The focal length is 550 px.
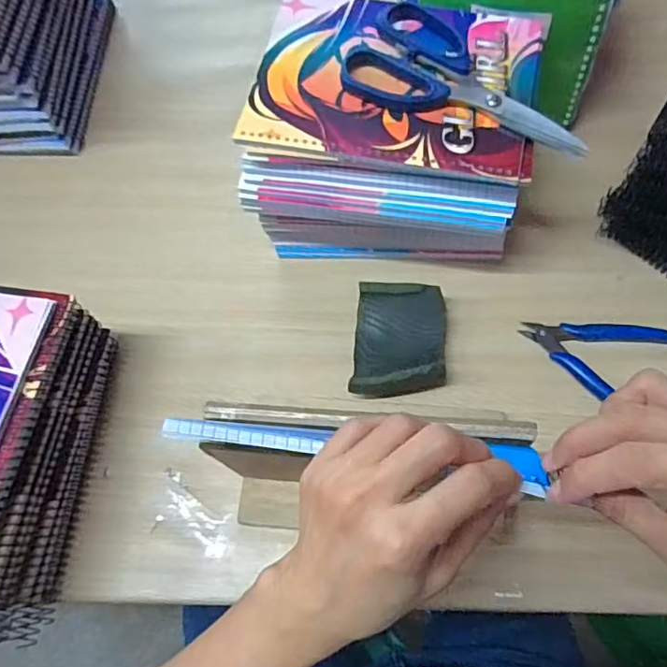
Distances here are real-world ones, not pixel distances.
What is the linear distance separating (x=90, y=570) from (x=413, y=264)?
34.5cm

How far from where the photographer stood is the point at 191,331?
1.588 ft

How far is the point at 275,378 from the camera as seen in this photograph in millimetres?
463

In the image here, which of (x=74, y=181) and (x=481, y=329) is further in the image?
(x=74, y=181)

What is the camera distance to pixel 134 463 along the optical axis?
1.457 feet

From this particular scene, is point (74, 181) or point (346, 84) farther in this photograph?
point (74, 181)

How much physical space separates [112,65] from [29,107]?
0.144m

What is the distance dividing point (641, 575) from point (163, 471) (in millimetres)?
361

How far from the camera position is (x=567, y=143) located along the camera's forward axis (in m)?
0.363

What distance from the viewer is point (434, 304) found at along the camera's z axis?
44.2 centimetres

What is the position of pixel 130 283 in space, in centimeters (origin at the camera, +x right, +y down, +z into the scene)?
(-17.1, -4.1, 50.5)

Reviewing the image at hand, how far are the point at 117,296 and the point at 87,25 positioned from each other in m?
0.316

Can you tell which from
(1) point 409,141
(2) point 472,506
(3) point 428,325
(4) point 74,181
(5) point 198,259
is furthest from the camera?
(4) point 74,181

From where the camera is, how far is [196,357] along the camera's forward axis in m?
0.474

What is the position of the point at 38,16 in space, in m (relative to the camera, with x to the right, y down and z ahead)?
(-0.258, -0.281, 0.547)

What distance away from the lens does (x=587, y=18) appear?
0.428 m

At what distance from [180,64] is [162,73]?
0.023 m

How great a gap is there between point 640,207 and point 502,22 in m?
0.192

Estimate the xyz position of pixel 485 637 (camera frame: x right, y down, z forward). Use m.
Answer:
(0.148, 0.294, 0.507)

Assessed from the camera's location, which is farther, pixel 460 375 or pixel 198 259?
pixel 198 259

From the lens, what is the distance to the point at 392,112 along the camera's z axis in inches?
15.54

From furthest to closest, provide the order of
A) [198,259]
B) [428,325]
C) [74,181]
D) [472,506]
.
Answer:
1. [74,181]
2. [198,259]
3. [428,325]
4. [472,506]

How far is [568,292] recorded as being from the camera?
1.507 feet
